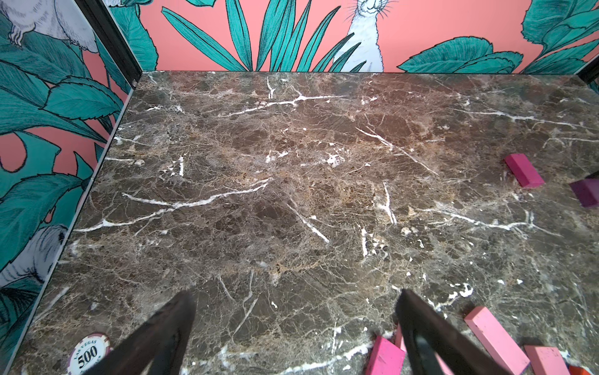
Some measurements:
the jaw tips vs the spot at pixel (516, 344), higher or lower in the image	Higher.
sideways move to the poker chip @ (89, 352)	Left 23 centimetres.
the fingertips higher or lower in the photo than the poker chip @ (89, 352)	Higher.
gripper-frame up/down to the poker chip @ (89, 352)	Down 18 centimetres.
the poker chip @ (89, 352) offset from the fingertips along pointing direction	7 centimetres.
